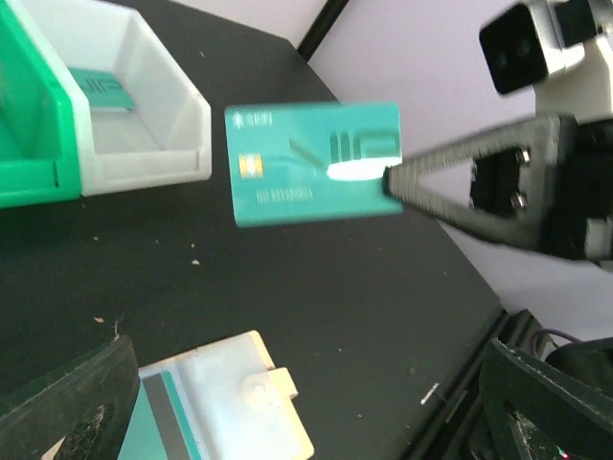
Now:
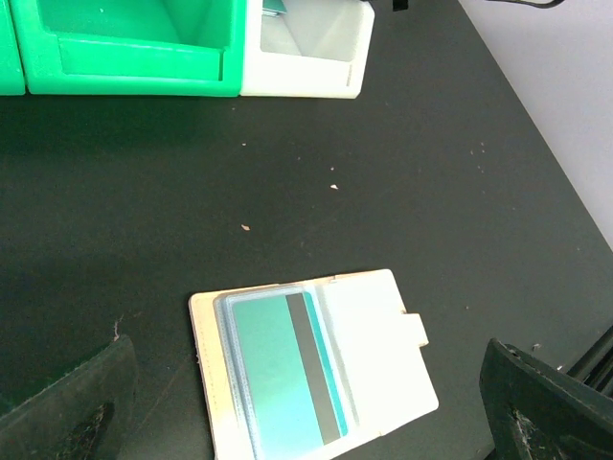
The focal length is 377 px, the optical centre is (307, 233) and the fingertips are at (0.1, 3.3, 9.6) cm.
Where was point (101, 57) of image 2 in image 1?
out of view
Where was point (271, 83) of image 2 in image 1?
[113, 181]
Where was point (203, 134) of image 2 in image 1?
[50, 236]
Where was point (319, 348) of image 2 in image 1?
[181, 424]
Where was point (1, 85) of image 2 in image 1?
out of view
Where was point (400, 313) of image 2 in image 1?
[267, 370]
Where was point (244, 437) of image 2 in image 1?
out of view
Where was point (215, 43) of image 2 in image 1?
[50, 154]
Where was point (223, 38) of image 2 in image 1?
[55, 149]
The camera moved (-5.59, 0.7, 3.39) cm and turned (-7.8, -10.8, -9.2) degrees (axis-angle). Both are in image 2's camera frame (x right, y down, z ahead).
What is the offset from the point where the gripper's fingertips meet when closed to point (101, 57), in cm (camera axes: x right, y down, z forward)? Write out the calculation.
Match in image 1: out of view, so can't triangulate
Depth ≈ 19.4 cm
Right of the camera ≈ -10.8 cm
Down from the camera ≈ -9.1 cm
Offset = (right, down, depth) - fingertips = (-10.8, -9.1, 19.4) - (0.1, 3.3, 9.6) = (-10.9, -12.4, 9.8) cm
Would closing now pinch that exact spot? no
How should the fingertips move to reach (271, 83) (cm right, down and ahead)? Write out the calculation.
Match in image 1: (113, 181)
Lens distortion: small
Corrected for the turn = (113, 181) rotated by (7.8, 10.8, 9.2) degrees = (205, 109)
Disparity in x = 205 - 271 = -66 px
Pixels from centre = 205 - 307 = -102 px
Depth = (focal length × move right - pixels from centre × move ahead) / disparity = (377 × (-5.59) - (-102) × 3.39) / (-66) = (-2107.43 - (-345.78)) / (-66) = -1761.65 / (-66) = 26.7 cm
Right of the camera = (x - centre x) × depth / focal length = (271 - 307) × 26.7 / 377 = -2.5 cm
Down from the camera = (y - centre y) × depth / focal length = (83 - 233) × 26.7 / 377 = -10.6 cm
Offset = (right, down, depth) - fingertips = (-2.5, -10.6, 26.7) - (0.1, 3.3, 9.6) = (-2.6, -13.9, 17.1) cm
Would closing now pinch that exact spot? no
